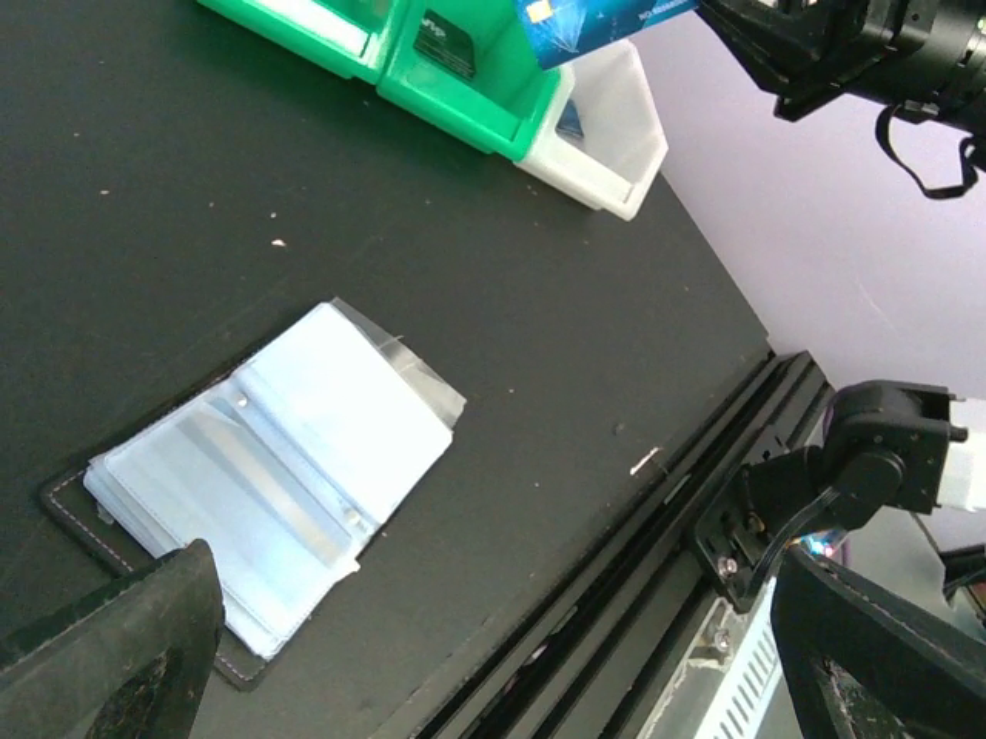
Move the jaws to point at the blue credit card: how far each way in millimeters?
Right: 30 millimeters, then up: 96 millimeters
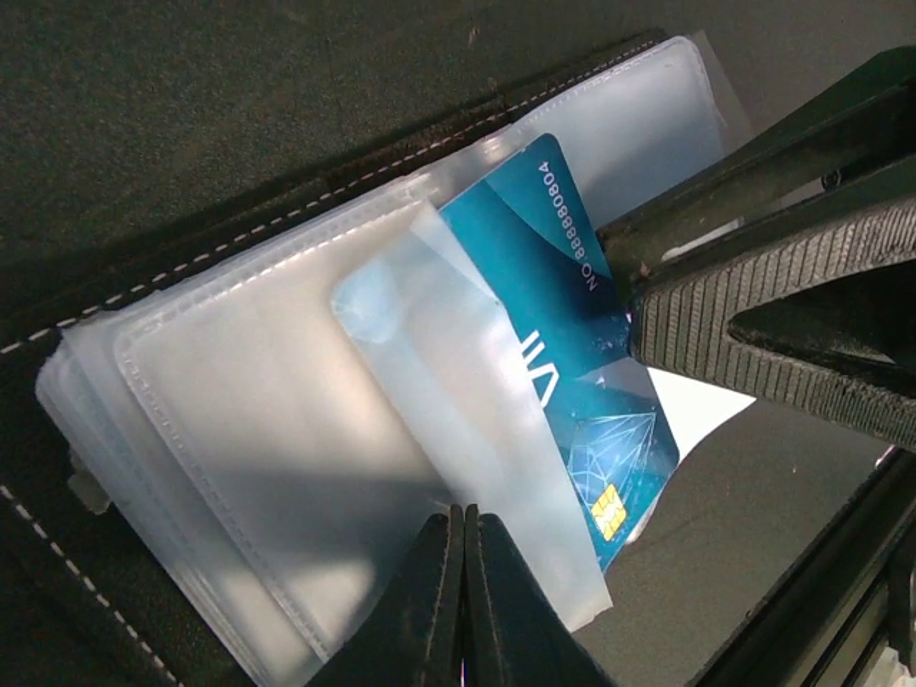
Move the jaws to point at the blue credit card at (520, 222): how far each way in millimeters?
Right: 10 millimeters, then up: 49 millimeters
